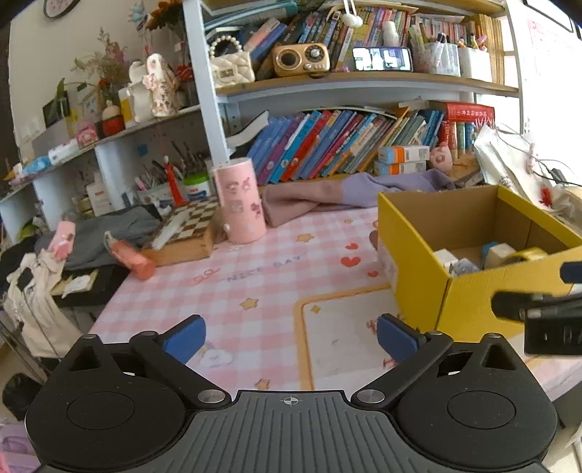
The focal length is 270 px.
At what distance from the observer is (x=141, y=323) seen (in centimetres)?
36.6

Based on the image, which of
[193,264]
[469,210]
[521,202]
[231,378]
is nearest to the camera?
[231,378]

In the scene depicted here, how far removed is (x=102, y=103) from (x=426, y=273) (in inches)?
41.62

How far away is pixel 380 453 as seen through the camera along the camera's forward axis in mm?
41

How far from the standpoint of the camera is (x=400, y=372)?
0.226 ft

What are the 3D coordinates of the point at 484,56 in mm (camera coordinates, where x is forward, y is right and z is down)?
(464, 535, -540)

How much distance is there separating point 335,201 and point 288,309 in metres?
0.327

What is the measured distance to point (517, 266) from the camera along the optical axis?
18.2 cm

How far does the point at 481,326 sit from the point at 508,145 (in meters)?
0.586

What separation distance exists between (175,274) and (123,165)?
1.906 feet

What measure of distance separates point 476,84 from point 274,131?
60.1 cm

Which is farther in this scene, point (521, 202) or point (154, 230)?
point (154, 230)

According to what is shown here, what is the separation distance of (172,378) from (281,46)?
692 millimetres

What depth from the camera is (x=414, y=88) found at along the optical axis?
0.716 m

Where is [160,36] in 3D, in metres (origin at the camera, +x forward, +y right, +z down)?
(0.575, -0.413, -0.667)

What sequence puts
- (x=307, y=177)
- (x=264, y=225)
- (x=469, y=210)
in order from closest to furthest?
(x=469, y=210) < (x=264, y=225) < (x=307, y=177)

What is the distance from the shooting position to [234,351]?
30.6cm

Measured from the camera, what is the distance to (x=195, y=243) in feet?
1.630

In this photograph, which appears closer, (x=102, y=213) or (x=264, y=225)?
(x=264, y=225)

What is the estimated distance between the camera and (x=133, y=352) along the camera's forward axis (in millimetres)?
80

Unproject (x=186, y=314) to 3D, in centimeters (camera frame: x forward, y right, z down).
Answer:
(37.5, -15.8, 9.5)

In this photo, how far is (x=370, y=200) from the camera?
607mm

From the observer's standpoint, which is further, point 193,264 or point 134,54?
point 134,54
